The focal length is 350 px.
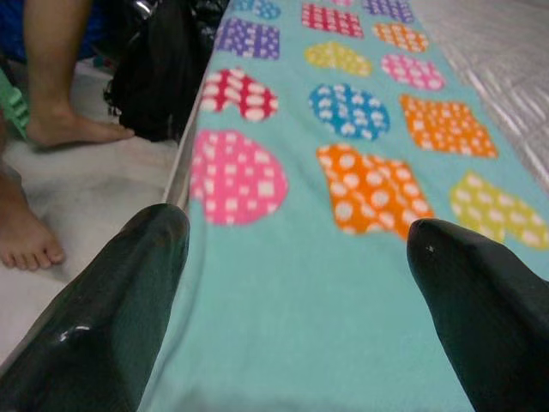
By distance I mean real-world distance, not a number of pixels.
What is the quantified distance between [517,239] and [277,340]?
0.311m

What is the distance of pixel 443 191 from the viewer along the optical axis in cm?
43.3

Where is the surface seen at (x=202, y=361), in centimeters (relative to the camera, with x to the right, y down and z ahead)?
(-5.6, 11.3, 25.3)

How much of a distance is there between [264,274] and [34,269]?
65.2 cm

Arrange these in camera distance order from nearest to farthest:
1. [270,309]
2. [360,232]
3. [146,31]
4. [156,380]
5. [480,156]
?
[156,380], [270,309], [360,232], [480,156], [146,31]

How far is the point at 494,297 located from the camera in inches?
2.54

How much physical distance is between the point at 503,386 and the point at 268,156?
0.365m

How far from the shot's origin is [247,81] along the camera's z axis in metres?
0.515

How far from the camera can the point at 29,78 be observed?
0.804 metres

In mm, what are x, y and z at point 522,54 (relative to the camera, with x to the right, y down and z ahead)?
(603, -373, 865)

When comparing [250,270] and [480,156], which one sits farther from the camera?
[480,156]

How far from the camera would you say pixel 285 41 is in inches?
24.96

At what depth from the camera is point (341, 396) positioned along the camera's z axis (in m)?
0.255

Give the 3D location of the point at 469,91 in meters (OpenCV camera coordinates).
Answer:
(0.351, -0.210, 0.642)

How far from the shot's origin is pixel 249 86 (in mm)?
507

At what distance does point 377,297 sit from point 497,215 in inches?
8.64

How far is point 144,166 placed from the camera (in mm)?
933

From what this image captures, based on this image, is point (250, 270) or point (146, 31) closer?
point (250, 270)

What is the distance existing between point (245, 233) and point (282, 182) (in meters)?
0.083

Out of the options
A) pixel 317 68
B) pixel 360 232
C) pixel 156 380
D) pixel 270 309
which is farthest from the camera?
pixel 317 68

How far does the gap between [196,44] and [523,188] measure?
0.763 metres

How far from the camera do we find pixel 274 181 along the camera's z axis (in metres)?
0.387
